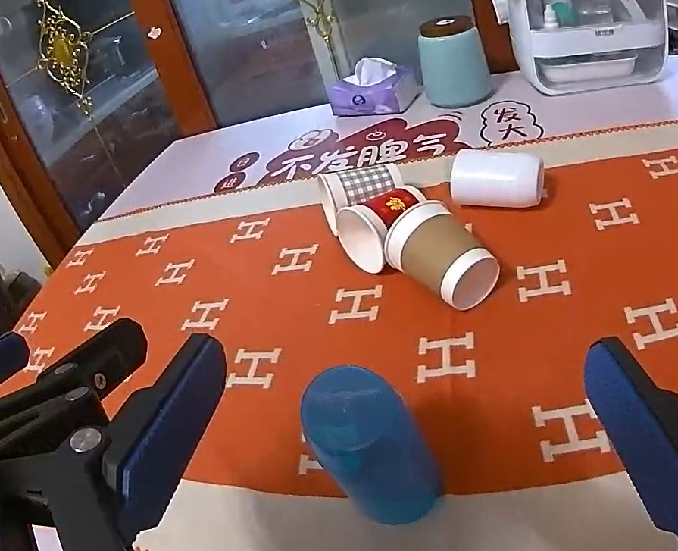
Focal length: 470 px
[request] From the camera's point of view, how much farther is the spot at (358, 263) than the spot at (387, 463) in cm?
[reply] 25.4
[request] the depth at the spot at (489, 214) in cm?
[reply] 48.6
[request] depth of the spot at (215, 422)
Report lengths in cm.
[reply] 39.0
